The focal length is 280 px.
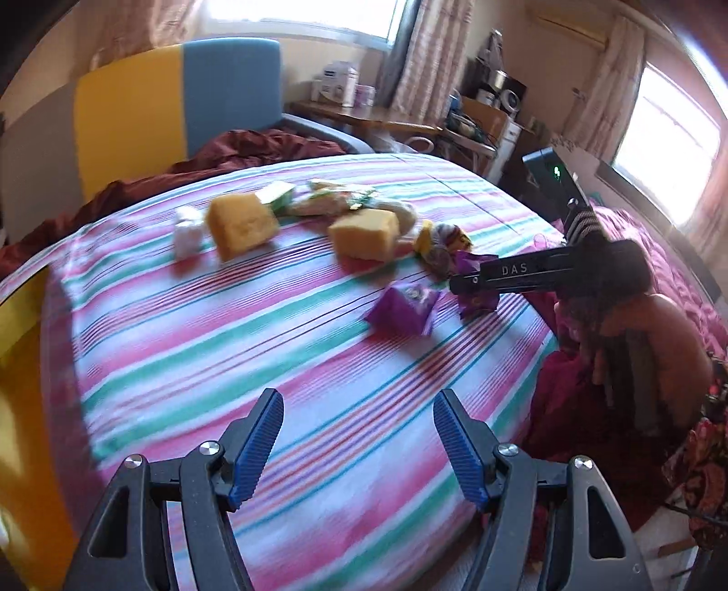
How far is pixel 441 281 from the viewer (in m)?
0.29

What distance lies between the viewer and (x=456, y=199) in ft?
1.58

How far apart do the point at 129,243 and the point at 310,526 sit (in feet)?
1.14

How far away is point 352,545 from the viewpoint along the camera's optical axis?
117 millimetres

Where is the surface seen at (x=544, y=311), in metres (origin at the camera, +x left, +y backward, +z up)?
(-0.222, -0.282, 0.008)

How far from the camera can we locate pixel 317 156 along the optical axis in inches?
24.37

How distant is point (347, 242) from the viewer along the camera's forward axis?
27.1cm

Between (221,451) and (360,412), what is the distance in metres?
0.11

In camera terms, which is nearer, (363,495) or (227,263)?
(363,495)

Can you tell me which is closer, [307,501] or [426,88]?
[307,501]

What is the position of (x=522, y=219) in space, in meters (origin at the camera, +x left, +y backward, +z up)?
(-0.358, -0.510, 0.215)

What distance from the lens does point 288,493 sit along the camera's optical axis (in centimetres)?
13.0

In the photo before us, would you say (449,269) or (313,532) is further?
(449,269)

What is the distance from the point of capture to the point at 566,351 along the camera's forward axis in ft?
0.75

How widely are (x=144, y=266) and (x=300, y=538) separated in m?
0.28

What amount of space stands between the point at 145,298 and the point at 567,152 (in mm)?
3072

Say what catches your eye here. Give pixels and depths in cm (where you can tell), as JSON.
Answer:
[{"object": "loose packet", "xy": [404, 307], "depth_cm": 20.9}, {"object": "gold box", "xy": [27, 409]}]

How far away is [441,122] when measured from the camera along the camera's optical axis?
1.37 meters
